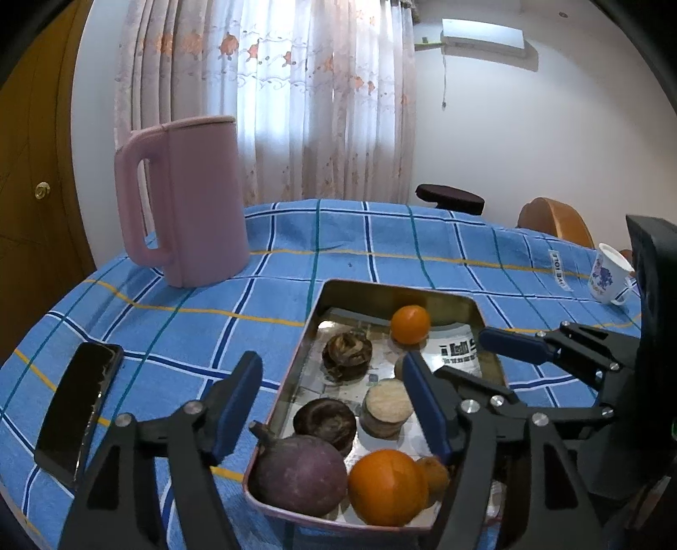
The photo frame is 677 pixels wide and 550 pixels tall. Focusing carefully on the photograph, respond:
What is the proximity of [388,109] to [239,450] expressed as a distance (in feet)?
7.354

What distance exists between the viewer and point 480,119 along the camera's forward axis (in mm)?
1737

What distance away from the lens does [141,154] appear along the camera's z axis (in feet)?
0.616

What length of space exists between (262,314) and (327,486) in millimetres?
196

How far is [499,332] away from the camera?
0.489ft

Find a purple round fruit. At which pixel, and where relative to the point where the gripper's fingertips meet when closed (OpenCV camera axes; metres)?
(298, 474), offset (-0.014, 0.045, -0.040)

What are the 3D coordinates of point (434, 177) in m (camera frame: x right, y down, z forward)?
(1.031, -1.114, 2.252)

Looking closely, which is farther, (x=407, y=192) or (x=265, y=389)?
(x=407, y=192)

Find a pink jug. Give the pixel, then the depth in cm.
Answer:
(186, 199), 25.4 cm

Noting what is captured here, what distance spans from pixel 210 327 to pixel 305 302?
106 mm

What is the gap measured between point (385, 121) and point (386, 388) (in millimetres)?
2144

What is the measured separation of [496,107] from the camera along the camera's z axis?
62.11 inches

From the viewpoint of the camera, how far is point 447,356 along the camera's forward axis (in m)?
0.216

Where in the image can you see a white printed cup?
(607,275)

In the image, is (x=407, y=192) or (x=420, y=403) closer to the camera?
(x=420, y=403)

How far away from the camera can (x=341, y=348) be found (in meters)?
0.198

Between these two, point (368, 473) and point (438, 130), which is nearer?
point (368, 473)

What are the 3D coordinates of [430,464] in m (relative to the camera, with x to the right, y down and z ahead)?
(0.059, 0.103, 0.119)

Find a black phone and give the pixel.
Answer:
(78, 404)

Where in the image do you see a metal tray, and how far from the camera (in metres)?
[398, 293], 0.238 metres

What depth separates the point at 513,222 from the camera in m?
2.012

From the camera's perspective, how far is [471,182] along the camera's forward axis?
2087 mm
